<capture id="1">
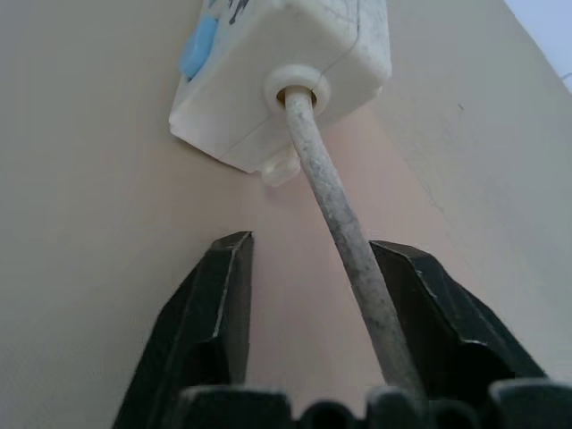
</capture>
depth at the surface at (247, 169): 12.5 cm
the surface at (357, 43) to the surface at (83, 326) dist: 9.6 cm
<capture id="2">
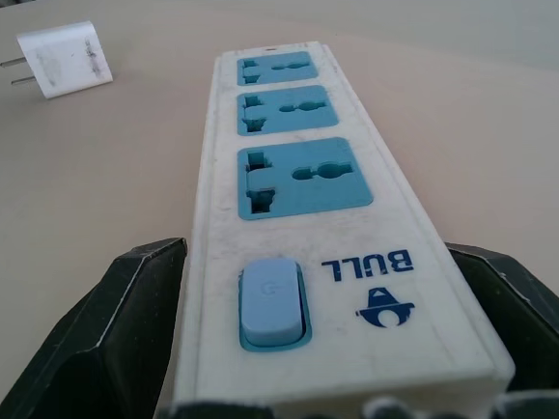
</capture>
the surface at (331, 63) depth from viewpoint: 15.9 cm
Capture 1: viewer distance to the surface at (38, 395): 7.9 cm
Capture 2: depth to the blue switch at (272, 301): 6.9 cm
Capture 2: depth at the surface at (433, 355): 6.3 cm
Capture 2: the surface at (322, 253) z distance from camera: 8.0 cm
